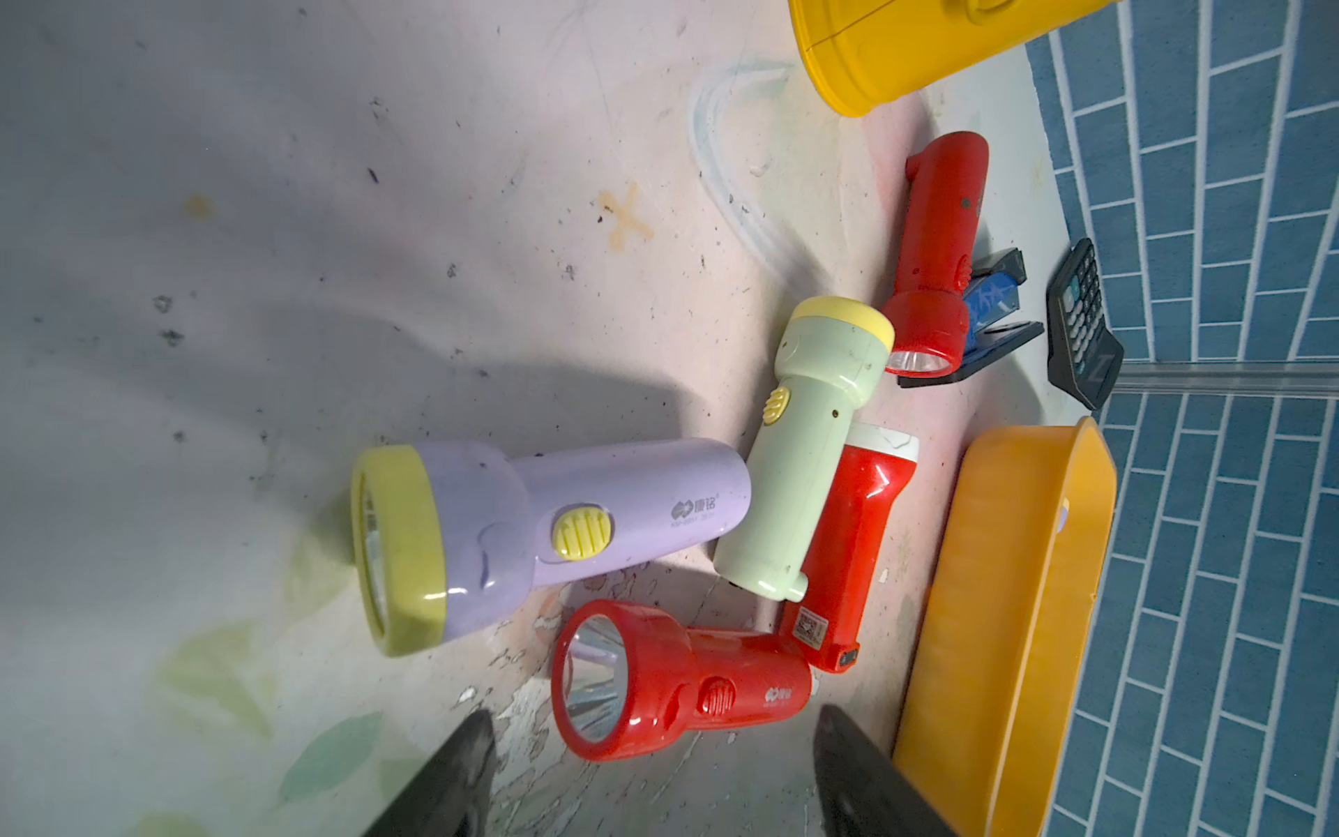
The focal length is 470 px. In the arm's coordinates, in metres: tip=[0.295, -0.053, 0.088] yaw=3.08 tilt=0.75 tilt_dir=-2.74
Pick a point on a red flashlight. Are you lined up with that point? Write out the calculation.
Red flashlight: at (674, 681)
Where the gripper would land if lowered straight down: (504, 583)
Gap right in the picture ≈ 0.036 m
Gap up in the picture ≈ -0.027 m
Picture right, in the arm's axes = (cos(yaw), sin(yaw)) = (cos(3.08), sin(3.08)) = (-0.998, 0.062)
Picture up, in the arm's axes = (-sin(yaw), cos(yaw)) = (-0.062, -0.998)
Move = gap right × picture right + gap up × picture up = 0.036 × (-0.998, 0.062) + (-0.027) × (-0.062, -0.998) = (-0.034, 0.029) m
Goal = tip + move = (0.295, -0.053) + (-0.034, 0.029) = (0.261, -0.024) m
Distance to move = √((-0.034)² + 0.029²) = 0.045 m
Lined up (within 0.02 m)? 0.045 ≥ 0.02, so no
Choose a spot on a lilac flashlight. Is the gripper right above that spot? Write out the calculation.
Lilac flashlight: at (565, 529)
Where the gripper would land if lowered straight down: (504, 583)
Gap right in the picture ≈ 0.000 m
Gap up in the picture ≈ 0.026 m
Picture right, in the arm's axes = (cos(yaw), sin(yaw)) = (cos(3.08), sin(3.08)) = (-0.998, 0.062)
Picture up, in the arm's axes = (-sin(yaw), cos(yaw)) = (-0.062, -0.998)
Move = gap right × picture right + gap up × picture up = 0.000 × (-0.998, 0.062) + 0.026 × (-0.062, -0.998) = (-0.002, -0.026) m
Goal = tip + move = (0.295, -0.053) + (-0.002, -0.026) = (0.293, -0.079) m
Distance to move = √((-0.002)² + (-0.026)²) = 0.026 m
Lined up (within 0.02 m)? 0.026 ≥ 0.02, so no
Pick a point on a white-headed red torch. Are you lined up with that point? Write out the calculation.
White-headed red torch: at (847, 551)
Where the gripper would land if lowered straight down: (504, 583)
Gap right in the picture ≈ 0.157 m
Gap up in the picture ≈ -0.019 m (as if seen from straight overhead; perspective puts the point's pixel above the landing spot)
Picture right, in the arm's axes = (cos(yaw), sin(yaw)) = (cos(3.08), sin(3.08)) = (-0.998, 0.062)
Picture up, in the arm's axes = (-sin(yaw), cos(yaw)) = (-0.062, -0.998)
Move = gap right × picture right + gap up × picture up = 0.157 × (-0.998, 0.062) + (-0.019) × (-0.062, -0.998) = (-0.156, 0.029) m
Goal = tip + move = (0.295, -0.053) + (-0.156, 0.029) = (0.139, -0.024) m
Distance to move = √((-0.156)² + 0.029²) = 0.159 m
Lined up (within 0.02 m)? 0.159 ≥ 0.02, so no
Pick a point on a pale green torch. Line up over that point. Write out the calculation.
Pale green torch: at (805, 464)
Where the gripper would land if lowered straight down: (504, 583)
Gap right in the picture ≈ 0.115 m
Gap up in the picture ≈ 0.027 m
Picture right, in the arm's axes = (cos(yaw), sin(yaw)) = (cos(3.08), sin(3.08)) = (-0.998, 0.062)
Picture up, in the arm's axes = (-sin(yaw), cos(yaw)) = (-0.062, -0.998)
Move = gap right × picture right + gap up × picture up = 0.115 × (-0.998, 0.062) + 0.027 × (-0.062, -0.998) = (-0.116, -0.020) m
Goal = tip + move = (0.295, -0.053) + (-0.116, -0.020) = (0.179, -0.073) m
Distance to move = √((-0.116)² + (-0.020)²) = 0.118 m
Lined up before moving (within 0.02 m)? 0.118 ≥ 0.02, so no
